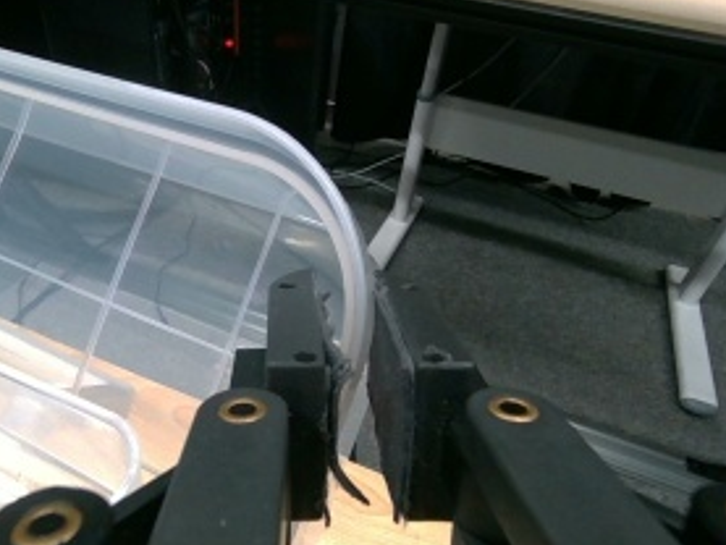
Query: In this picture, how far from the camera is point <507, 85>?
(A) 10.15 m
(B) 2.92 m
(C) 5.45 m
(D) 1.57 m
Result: D
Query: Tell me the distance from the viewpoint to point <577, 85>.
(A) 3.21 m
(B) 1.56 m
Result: B
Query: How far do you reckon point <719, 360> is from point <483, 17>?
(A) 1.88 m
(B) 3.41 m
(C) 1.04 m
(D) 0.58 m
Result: C
